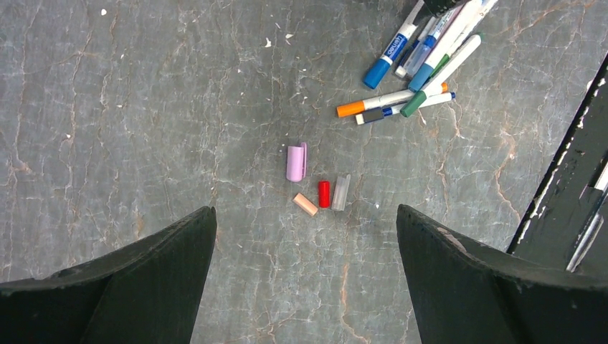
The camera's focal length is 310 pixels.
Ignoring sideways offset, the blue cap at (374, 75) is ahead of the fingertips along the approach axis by 21.5 cm.
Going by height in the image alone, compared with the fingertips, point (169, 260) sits lower.
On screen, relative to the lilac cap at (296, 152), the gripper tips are lower.
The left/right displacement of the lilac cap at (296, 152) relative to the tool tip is 1.1 cm left.
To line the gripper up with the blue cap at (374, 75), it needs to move 7.5 cm right.
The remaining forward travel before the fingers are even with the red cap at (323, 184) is 13.8 cm.
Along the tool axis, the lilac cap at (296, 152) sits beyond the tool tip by 15.8 cm.
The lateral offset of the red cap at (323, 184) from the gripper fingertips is 2.0 cm right.
